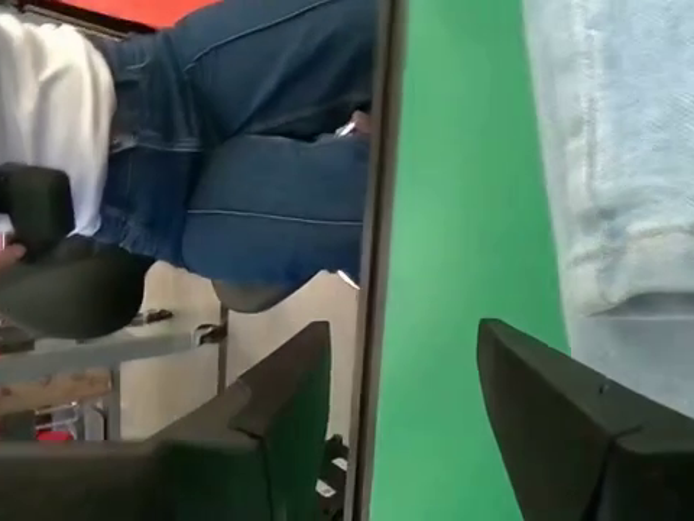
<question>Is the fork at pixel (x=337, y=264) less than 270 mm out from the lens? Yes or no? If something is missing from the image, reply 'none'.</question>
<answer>none</answer>
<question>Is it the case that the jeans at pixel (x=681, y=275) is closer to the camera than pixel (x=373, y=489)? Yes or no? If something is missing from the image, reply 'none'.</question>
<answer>Yes.</answer>
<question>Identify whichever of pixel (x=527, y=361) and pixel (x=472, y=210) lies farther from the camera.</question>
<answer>Pixel (x=472, y=210).</answer>
